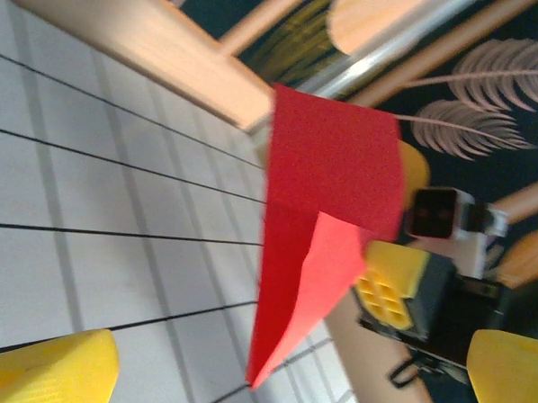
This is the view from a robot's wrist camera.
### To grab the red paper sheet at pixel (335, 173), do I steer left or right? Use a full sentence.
The red paper sheet lies to the gripper's right.

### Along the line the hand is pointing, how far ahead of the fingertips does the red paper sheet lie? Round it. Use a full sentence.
The along-axis distance from the fingertips to the red paper sheet works out to 15 cm.

